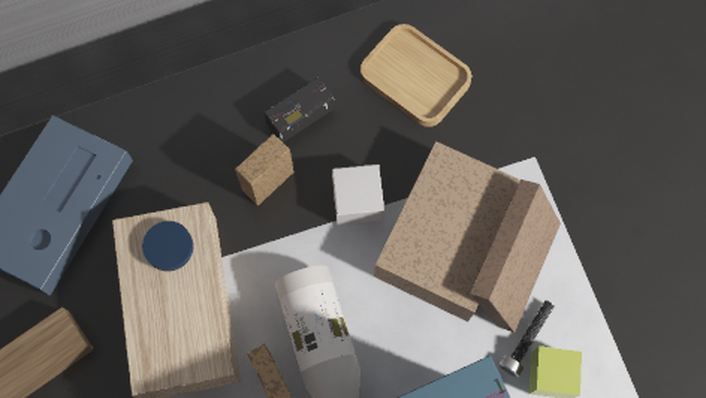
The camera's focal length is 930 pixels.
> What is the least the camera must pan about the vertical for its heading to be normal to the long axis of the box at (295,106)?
approx. 36 deg
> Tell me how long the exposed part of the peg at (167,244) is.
approx. 10 mm
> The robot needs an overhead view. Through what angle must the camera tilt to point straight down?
approx. 17 deg
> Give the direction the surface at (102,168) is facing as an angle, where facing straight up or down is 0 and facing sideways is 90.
approx. 1 deg
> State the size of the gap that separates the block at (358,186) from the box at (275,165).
approx. 36 mm
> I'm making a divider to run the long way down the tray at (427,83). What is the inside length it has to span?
approx. 84 mm
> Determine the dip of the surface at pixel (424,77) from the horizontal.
approx. 0 deg
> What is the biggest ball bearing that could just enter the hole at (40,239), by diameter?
approx. 18 mm
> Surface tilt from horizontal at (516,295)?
approx. 63 deg
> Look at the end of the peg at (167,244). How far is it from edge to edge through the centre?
approx. 40 mm
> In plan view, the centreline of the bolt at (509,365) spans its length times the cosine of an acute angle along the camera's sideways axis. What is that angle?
approx. 55 deg
